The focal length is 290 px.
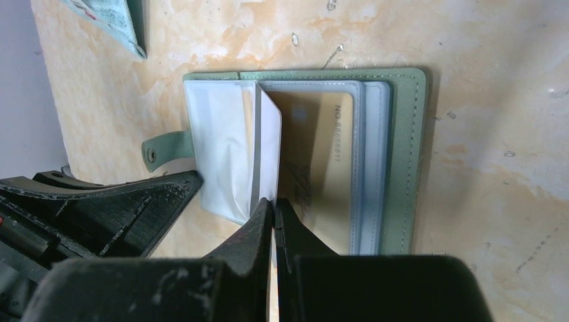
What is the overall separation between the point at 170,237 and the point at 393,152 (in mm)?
259

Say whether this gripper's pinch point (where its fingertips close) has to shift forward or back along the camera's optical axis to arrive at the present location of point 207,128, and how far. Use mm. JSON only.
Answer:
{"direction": "forward", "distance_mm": 43}

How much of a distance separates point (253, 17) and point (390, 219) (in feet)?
0.402

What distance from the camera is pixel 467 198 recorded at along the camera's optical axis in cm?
10.8

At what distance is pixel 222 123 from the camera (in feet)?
0.594

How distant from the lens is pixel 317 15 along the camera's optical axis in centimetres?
12.8

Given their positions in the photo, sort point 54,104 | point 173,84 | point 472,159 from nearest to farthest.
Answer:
1. point 472,159
2. point 173,84
3. point 54,104

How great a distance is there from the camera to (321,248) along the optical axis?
0.273 feet

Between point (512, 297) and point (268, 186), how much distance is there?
0.113 m

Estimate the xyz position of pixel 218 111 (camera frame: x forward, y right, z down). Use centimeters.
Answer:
(18.1, -4.1, -3.2)

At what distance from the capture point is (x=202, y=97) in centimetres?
18.7

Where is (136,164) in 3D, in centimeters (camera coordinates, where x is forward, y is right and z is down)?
(31.1, -15.9, 0.1)

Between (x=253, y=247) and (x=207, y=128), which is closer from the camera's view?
(x=253, y=247)

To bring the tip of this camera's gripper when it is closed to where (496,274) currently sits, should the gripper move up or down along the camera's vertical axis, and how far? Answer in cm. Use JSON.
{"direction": "down", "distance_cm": 2.2}

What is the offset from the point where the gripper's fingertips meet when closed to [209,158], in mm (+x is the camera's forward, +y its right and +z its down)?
(51, -48, -23)

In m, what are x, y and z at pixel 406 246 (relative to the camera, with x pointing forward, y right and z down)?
(0.128, 0.054, 0.037)

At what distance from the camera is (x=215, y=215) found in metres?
0.231

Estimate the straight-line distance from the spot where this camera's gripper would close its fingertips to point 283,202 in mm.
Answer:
14

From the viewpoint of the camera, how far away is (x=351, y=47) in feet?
0.401

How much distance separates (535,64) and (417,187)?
55 millimetres

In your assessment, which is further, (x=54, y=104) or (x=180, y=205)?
(x=54, y=104)

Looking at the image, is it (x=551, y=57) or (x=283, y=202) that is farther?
(x=283, y=202)

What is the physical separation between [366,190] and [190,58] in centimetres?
14.8

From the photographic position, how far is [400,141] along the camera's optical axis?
0.118 metres

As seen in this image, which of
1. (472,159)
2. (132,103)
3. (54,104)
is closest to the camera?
(472,159)

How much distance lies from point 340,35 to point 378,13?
0.018 metres

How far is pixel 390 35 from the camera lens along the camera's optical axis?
11.1 centimetres
